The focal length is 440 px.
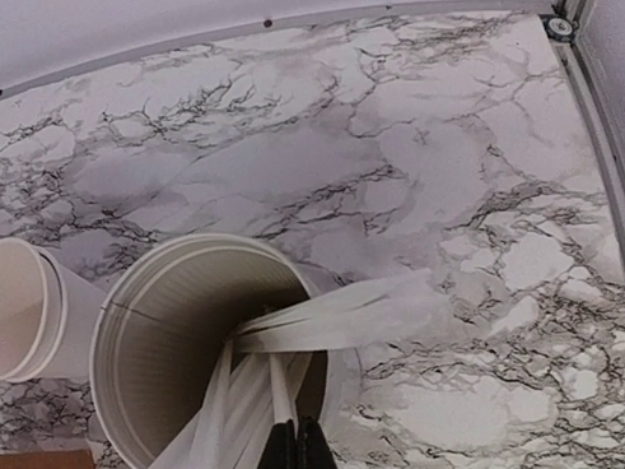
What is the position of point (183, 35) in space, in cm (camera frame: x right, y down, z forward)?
(-14.2, -22.2, 44.2)

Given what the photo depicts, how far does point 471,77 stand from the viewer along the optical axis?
0.361m

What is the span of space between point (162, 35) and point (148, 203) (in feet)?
0.713

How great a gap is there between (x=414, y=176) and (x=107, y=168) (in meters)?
0.284

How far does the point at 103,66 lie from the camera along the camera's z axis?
0.450m

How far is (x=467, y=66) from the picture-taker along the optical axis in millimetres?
365

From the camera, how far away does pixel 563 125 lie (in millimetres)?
330

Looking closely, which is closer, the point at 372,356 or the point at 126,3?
the point at 372,356

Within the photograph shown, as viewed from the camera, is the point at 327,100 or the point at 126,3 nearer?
the point at 327,100

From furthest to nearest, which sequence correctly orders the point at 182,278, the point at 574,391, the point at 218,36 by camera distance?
the point at 218,36 > the point at 574,391 > the point at 182,278

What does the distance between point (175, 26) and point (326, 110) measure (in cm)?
22.1

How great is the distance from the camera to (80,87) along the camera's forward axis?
444 mm

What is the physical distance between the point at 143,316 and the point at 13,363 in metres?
0.122

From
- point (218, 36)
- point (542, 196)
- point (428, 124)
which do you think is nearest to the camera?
point (542, 196)

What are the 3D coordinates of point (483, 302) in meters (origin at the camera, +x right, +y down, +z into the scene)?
(0.121, 0.049, 0.294)

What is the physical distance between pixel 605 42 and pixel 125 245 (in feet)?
1.695

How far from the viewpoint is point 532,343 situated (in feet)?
0.910

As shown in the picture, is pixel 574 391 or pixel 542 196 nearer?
pixel 574 391

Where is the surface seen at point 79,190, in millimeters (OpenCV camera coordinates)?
(-228, -42, 389)

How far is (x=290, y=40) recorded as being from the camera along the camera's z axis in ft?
1.342

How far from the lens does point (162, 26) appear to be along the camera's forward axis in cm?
43.9

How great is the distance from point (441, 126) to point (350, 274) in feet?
0.475

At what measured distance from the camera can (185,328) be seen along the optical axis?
0.766ft
